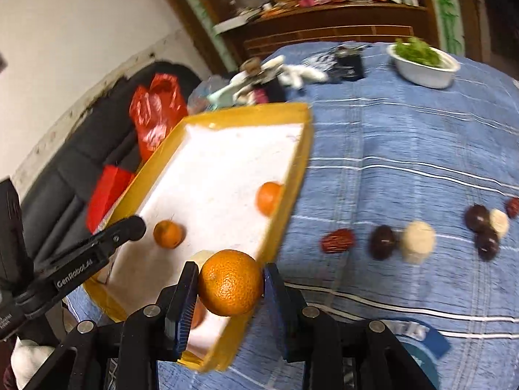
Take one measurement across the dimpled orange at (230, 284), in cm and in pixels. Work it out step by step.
Real size ≈ 3.6 cm
Edges: (230, 249), (230, 317)
Size in pixels = 317 - 249 = 68 px
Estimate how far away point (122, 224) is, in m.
0.196
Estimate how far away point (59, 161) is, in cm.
88.4
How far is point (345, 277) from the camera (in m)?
0.159
